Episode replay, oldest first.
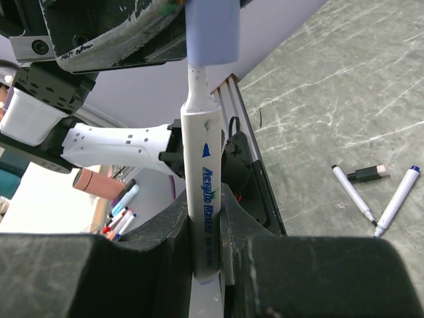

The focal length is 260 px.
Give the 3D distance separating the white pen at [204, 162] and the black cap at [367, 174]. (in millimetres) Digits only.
265

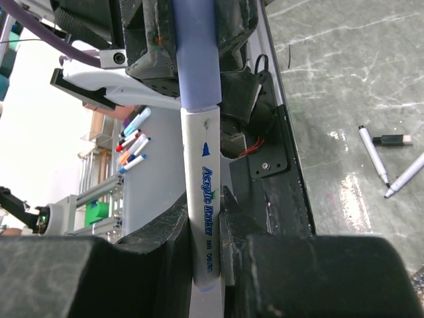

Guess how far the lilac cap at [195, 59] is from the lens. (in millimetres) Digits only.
73

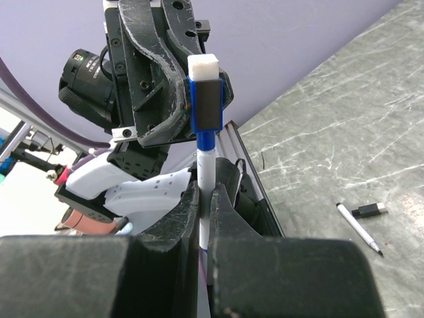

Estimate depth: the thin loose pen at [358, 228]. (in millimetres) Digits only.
343

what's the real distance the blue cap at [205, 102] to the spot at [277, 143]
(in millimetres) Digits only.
458

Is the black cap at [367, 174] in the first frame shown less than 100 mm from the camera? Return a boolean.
false

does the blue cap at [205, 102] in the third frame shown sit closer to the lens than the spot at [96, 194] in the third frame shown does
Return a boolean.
true

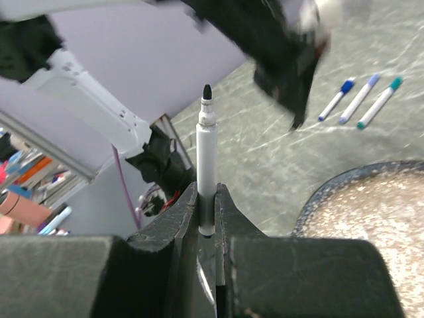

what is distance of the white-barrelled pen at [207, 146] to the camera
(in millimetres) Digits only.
111

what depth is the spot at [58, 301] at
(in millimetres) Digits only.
30

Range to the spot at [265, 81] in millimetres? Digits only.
324

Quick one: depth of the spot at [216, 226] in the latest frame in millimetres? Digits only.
88

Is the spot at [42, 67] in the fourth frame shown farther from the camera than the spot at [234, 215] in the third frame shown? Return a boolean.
true

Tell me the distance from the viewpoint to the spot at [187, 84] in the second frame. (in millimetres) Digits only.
76

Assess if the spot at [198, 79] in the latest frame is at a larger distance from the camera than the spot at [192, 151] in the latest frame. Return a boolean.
true

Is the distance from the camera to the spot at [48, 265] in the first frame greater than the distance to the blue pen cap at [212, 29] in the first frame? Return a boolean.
false

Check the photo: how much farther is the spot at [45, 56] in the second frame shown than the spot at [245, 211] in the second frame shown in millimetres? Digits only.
1777

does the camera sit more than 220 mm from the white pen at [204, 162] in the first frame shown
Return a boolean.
false

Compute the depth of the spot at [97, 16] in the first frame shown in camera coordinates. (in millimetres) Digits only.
98

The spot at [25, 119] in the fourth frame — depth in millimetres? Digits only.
656

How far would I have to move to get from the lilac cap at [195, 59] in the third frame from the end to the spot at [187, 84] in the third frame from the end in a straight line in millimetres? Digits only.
8

